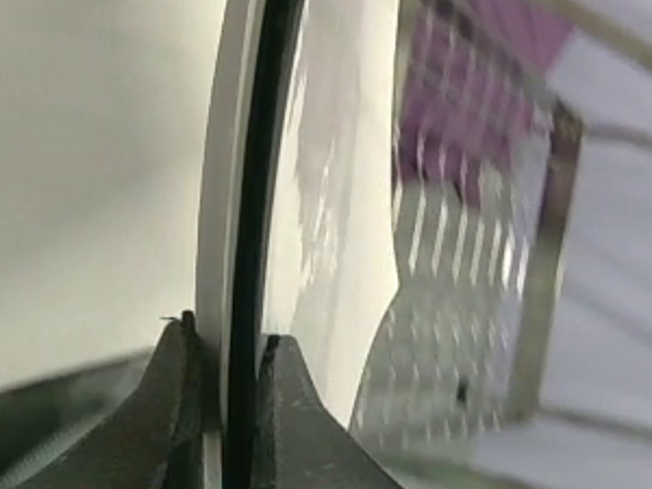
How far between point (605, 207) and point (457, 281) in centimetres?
19.1

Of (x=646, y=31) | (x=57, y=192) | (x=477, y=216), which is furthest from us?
(x=646, y=31)

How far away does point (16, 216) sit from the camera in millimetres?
344

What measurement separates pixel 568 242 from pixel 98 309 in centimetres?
60.1

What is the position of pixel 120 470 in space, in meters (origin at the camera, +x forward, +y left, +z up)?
(0.084, 0.021, -0.023)

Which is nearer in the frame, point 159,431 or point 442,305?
point 159,431

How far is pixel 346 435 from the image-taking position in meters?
0.097

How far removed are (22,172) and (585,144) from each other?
583 millimetres

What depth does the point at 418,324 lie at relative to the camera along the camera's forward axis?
72.7 centimetres

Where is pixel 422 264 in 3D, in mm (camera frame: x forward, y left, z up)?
(715, -80, -16)

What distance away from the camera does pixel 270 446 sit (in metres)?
0.091

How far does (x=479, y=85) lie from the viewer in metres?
0.648

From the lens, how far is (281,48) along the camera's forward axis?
0.349 feet

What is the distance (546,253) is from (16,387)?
1.818ft

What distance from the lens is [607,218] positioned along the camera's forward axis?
0.861m

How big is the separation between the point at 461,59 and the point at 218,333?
20.73 inches

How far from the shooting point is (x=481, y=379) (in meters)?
0.862

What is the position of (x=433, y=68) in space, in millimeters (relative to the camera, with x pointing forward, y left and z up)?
(582, -72, 119)

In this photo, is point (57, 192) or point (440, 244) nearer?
point (57, 192)

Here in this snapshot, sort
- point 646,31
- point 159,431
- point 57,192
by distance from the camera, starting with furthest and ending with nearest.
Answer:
point 646,31
point 57,192
point 159,431

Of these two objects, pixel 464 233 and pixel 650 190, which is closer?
pixel 464 233

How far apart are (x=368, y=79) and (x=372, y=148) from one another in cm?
1.6

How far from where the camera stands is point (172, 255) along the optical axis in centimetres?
42.9
